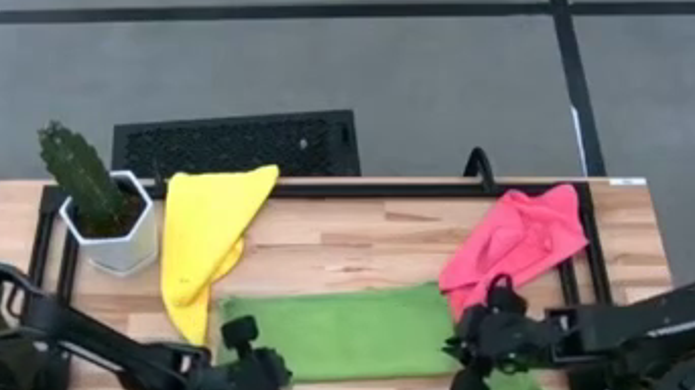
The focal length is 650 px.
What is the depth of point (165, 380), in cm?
82.5
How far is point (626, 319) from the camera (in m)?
0.791
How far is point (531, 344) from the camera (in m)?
0.822
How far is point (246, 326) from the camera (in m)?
0.959
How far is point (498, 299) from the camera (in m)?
0.972
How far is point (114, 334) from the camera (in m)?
0.771
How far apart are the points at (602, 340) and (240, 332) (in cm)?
49.2
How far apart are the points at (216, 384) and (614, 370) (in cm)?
54.8
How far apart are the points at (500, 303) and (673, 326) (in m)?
0.256
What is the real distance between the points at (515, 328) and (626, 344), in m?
0.134
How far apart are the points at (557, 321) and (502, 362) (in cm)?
11.4
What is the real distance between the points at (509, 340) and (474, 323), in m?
0.092
